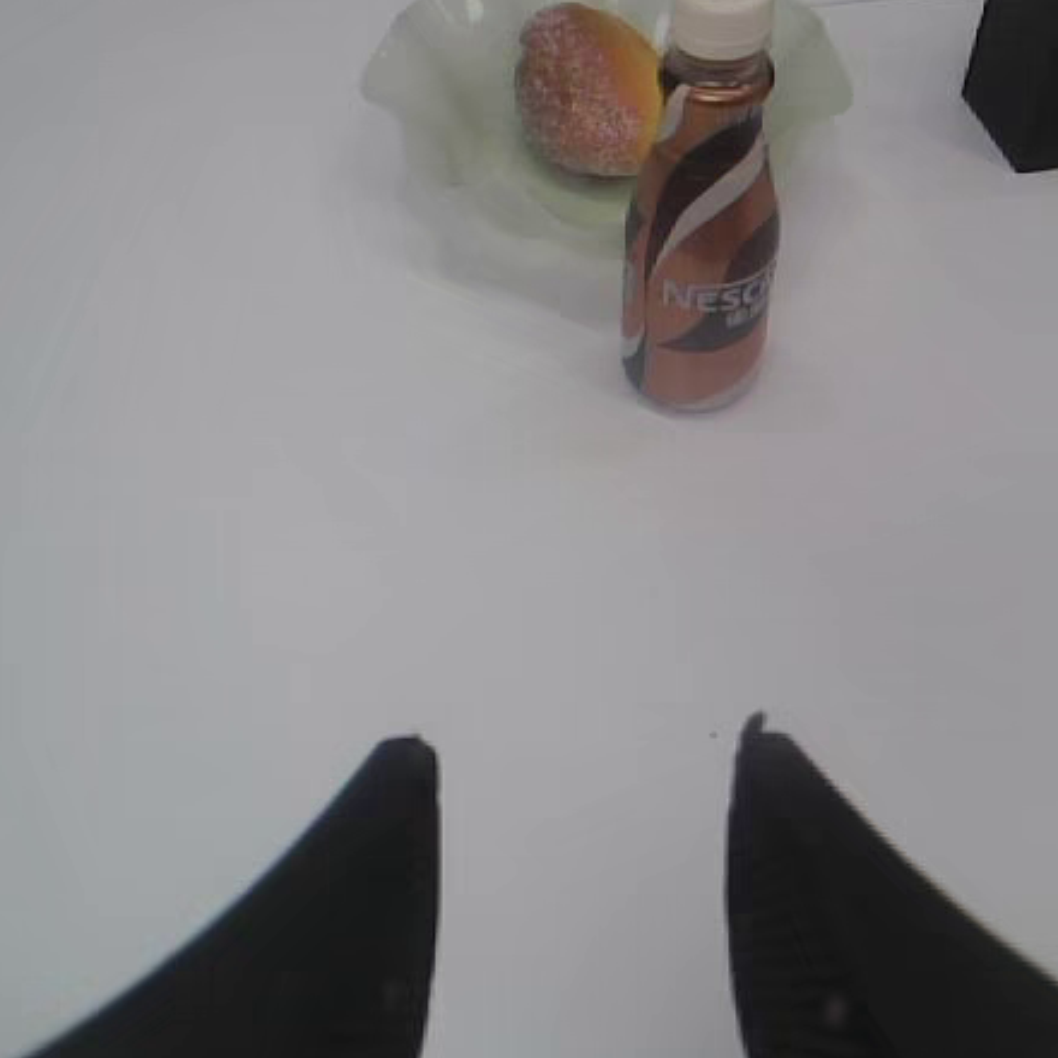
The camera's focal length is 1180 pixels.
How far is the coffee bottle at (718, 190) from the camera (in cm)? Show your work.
Actual size ≈ 4.8 cm
Endpoints: (639, 188), (776, 192)
Size in the image = √((776 − 639)² + (192 − 188)²) = 137 px
Depth = focal length × actual size / size in the image = 1180 × 4.8 / 137 = 41.3 cm
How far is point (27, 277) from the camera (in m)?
0.54
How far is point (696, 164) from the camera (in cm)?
39.4
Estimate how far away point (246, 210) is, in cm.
56.4
